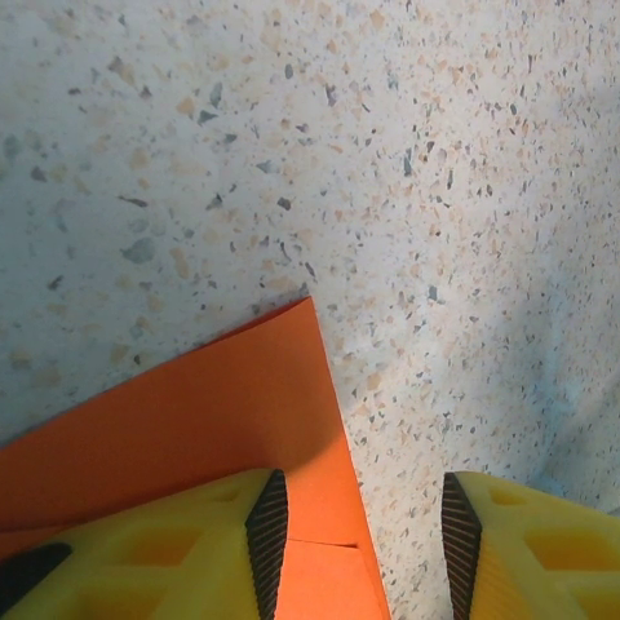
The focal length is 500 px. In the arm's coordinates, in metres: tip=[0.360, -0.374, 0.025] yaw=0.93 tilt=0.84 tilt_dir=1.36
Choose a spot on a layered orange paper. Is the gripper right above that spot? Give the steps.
Layered orange paper: pixel (243, 403)
Where the gripper would land: (314, 468)
Error right in the image: about -0.017 m
Error up in the image: about 0.017 m
Image right, in the arm's axes = (cos(yaw), sin(yaw)) = (cos(0.93), sin(0.93)) = (0.598, 0.802)
Image up, in the arm's axes = (-sin(yaw), cos(yaw)) = (-0.802, 0.598)
Move = error right * image right + error up * image up = -0.017 * (0.598, 0.802) + 0.017 * (-0.802, 0.598) = (-0.024, -0.003) m
Goal = tip + move = (0.360, -0.374) + (-0.024, -0.003) = (0.336, -0.377) m
Length of the move = sqrt((-0.024)^2 + (-0.003)^2) = 0.024 m
Lined up (within 0.02 m)? 0.024 >= 0.02, so no
